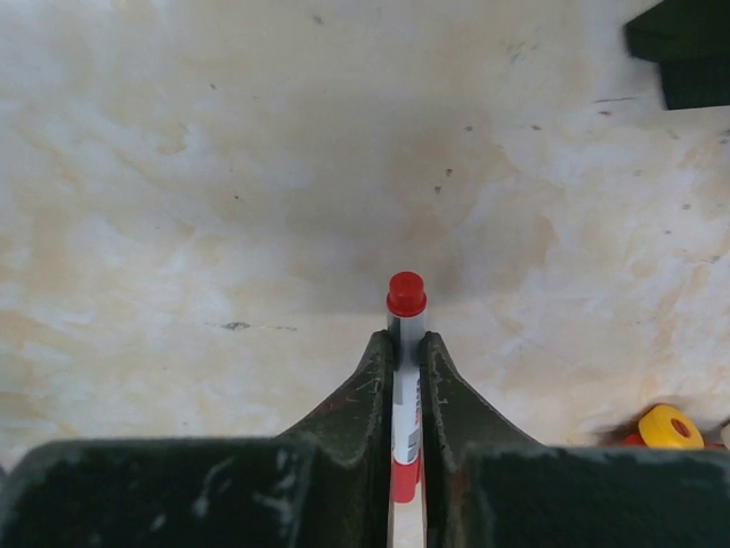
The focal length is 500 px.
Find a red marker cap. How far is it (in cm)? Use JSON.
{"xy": [405, 291], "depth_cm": 12.5}
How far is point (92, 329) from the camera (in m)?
0.144
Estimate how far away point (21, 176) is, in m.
0.111
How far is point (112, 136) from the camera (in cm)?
10.9
